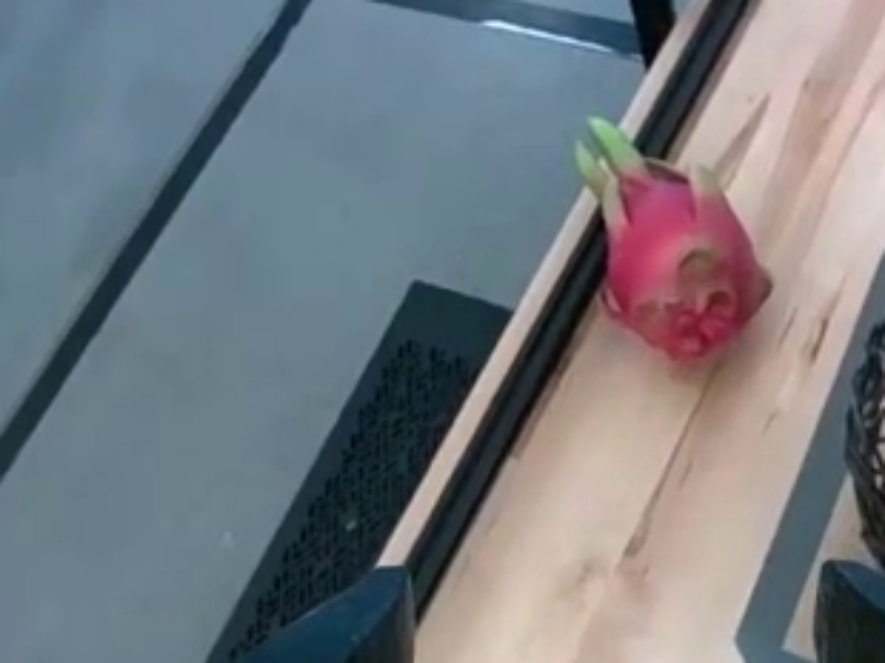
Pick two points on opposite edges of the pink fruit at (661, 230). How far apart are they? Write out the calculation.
Physical size: about 7.6 cm
Endpoints: (609, 262), (724, 194)
Size in pixels = sqrt((724 - 609)^2 + (262 - 194)^2) = 134 px
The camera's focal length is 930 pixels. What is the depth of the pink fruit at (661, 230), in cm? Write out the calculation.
Distance from the camera = focal length * physical size / size in pixels = 930 * 7.6 / 134 = 52.7 cm
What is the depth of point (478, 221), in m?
1.785
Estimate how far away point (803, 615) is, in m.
0.509
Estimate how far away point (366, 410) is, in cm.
97.0
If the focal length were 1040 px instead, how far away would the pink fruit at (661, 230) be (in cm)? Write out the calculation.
Distance from the camera = focal length * physical size / size in pixels = 1040 * 7.6 / 134 = 59.0 cm
